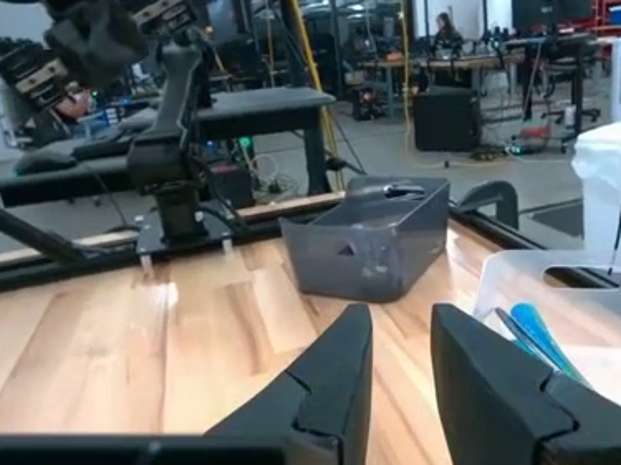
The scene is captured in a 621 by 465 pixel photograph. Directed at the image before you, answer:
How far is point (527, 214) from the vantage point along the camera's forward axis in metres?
3.097

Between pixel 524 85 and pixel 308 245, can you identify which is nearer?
pixel 308 245

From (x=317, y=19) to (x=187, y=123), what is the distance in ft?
14.515

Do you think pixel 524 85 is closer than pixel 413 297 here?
No

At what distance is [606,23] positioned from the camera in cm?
396.2

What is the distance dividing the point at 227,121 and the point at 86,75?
26.86 inches

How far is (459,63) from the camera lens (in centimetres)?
448.8

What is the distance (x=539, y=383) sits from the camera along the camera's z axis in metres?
0.070

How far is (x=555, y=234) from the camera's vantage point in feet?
8.955

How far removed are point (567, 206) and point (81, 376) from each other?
124.95 inches

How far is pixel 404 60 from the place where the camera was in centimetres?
473.6

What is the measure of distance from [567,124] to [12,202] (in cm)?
466.5

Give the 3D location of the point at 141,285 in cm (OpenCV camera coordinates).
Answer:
(-20.1, 6.4, 66.7)

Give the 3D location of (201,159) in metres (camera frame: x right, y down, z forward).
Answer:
(-0.143, -0.097, 0.729)

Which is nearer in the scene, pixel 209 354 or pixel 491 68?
pixel 209 354

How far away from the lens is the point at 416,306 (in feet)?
1.705

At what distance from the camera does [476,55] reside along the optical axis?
445.6 centimetres

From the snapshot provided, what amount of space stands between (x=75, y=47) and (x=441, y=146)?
4576mm

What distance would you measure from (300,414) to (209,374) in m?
0.418

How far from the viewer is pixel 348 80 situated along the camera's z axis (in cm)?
498.2

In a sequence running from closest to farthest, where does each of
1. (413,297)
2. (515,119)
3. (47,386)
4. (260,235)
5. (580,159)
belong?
(47,386)
(413,297)
(260,235)
(580,159)
(515,119)

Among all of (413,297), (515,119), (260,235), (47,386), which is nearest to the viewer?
(47,386)

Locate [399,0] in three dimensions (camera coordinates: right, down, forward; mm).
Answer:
(797, -2051, 4685)
